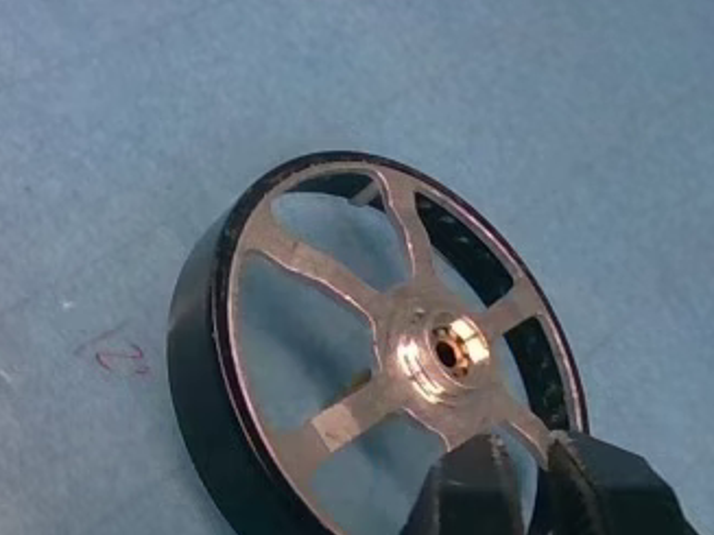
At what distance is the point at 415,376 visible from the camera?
5.60 inches

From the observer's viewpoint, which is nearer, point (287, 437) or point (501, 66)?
point (287, 437)

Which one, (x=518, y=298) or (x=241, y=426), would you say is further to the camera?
(x=518, y=298)

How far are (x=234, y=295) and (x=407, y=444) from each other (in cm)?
3.9

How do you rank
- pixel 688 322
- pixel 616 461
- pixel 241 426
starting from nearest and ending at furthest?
pixel 616 461, pixel 241 426, pixel 688 322

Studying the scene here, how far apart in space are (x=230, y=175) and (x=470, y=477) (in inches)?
4.06

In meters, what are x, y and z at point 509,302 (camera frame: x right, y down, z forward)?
(0.029, 0.007, 0.163)

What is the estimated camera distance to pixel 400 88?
206 millimetres

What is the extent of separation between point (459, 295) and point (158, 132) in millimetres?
65

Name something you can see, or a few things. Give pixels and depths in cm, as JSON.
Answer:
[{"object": "spoked rotor", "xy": [376, 367], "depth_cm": 14.1}]

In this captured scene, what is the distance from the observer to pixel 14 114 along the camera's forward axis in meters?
0.158

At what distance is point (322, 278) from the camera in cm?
14.9

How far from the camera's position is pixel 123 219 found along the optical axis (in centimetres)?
15.8

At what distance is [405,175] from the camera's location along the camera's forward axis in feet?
0.549

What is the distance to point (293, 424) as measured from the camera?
142mm

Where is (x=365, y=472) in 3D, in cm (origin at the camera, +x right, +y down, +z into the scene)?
(0.1, 3.5, 14.4)

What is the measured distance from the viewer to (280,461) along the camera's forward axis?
0.435 ft

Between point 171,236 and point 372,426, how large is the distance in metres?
0.052
